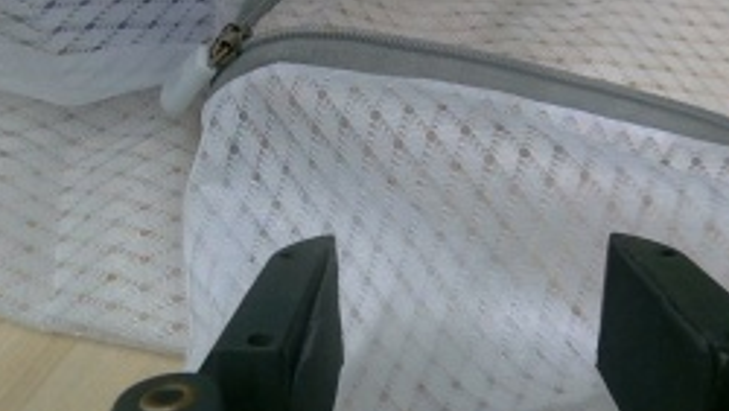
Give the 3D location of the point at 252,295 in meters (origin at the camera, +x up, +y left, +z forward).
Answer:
(-0.012, 0.014, 0.084)

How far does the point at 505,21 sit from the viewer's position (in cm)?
18.6

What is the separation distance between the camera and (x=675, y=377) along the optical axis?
0.239ft

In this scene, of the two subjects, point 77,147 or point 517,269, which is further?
point 77,147

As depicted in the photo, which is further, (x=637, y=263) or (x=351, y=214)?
(x=351, y=214)

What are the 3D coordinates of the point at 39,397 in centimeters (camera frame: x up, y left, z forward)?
(-4.0, 6.7, 13.4)

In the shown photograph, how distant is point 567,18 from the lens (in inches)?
7.27

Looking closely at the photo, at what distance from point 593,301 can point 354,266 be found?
0.167 feet

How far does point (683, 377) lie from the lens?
0.233 ft

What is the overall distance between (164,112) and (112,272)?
47 millimetres

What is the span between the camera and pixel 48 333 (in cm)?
14.1

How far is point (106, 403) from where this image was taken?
5.24 inches

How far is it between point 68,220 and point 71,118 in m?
0.03

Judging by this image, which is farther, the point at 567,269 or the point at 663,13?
the point at 663,13

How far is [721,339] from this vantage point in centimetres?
6.7

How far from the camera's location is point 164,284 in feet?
0.47
